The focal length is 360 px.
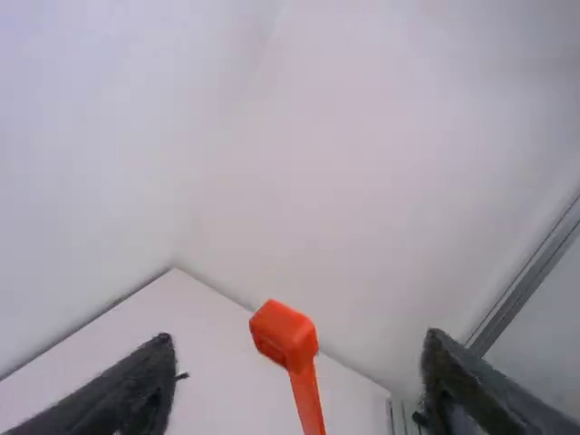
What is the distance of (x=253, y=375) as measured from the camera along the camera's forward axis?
773 millimetres

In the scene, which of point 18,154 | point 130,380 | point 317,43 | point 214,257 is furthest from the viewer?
point 214,257

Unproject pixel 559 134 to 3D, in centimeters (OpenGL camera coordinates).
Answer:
(56.2, 18.5, -75.1)

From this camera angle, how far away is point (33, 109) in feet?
1.25

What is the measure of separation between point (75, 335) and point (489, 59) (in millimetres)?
996

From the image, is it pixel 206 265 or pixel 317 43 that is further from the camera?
pixel 206 265

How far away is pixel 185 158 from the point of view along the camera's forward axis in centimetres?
75.3

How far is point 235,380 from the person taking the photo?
2.409 ft

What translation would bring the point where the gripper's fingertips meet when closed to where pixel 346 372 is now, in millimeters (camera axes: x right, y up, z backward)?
(130, -369, -846)

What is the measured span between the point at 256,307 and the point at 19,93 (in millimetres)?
751

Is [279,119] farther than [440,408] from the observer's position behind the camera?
Yes

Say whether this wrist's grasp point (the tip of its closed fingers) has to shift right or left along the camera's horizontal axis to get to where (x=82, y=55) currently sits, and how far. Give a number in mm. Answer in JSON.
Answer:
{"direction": "left", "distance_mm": 249}

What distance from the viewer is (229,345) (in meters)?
0.82

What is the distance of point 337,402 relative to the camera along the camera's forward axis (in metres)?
0.82

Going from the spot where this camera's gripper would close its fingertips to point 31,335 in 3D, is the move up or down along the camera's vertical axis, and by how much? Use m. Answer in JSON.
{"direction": "down", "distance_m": 0.150}

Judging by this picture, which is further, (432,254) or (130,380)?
(432,254)

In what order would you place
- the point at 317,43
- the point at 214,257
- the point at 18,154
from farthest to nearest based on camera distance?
1. the point at 214,257
2. the point at 317,43
3. the point at 18,154

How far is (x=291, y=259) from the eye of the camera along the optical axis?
0.94 metres

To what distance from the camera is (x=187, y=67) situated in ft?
1.99

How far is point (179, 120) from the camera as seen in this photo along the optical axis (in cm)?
66.4

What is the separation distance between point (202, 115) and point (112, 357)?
498mm

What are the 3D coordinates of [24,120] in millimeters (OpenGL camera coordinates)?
(-294, 109, -377)

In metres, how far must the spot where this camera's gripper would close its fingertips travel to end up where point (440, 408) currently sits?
0.04

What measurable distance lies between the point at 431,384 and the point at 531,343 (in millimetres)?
947

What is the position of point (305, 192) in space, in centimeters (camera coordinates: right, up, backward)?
(2.0, 7.2, -89.6)

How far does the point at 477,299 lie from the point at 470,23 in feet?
2.06

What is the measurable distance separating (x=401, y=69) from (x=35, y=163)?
714mm
